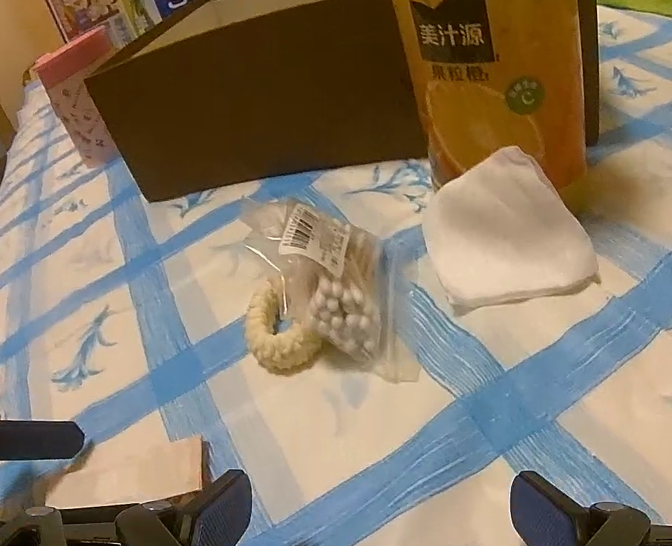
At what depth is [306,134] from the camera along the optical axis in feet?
1.135

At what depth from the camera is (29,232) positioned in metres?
0.463

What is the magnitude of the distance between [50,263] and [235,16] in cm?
32.0

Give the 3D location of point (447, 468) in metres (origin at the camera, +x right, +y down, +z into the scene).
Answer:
(0.040, 0.070, 0.179)

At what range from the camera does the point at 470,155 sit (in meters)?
0.243

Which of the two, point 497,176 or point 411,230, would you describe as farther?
point 411,230

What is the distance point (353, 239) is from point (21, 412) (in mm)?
220

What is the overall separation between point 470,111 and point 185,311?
0.183 meters

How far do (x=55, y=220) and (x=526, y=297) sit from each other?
424 mm

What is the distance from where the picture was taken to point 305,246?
0.731 feet

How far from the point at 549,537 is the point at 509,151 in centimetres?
17.5

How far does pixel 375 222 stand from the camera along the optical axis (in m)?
0.304

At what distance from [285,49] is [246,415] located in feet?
0.699

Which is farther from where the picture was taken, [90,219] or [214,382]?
[90,219]

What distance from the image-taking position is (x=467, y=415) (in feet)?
0.637

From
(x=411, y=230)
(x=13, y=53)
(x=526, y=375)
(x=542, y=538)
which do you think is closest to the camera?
(x=542, y=538)

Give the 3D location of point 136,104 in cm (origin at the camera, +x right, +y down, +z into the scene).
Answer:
(-14.1, -12.2, 34.7)

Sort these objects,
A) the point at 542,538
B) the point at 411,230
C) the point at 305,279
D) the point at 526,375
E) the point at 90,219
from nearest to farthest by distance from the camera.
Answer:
the point at 542,538, the point at 526,375, the point at 305,279, the point at 411,230, the point at 90,219

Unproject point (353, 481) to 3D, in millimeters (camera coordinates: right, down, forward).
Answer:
(6, 77, 186)

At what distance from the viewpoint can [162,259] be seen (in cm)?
34.0

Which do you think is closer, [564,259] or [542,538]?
[542,538]

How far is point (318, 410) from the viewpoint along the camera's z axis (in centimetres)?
21.6

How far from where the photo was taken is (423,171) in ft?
1.091
